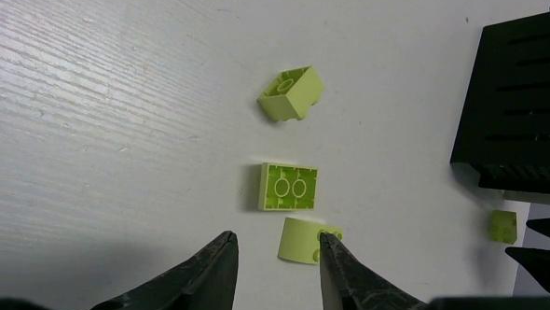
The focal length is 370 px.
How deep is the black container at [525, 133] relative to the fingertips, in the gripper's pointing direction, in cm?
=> 23.3 centimetres from the fingertips.
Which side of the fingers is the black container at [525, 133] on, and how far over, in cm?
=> My estimate is 26.4 centimetres to the right.
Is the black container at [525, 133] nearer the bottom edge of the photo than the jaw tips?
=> No.
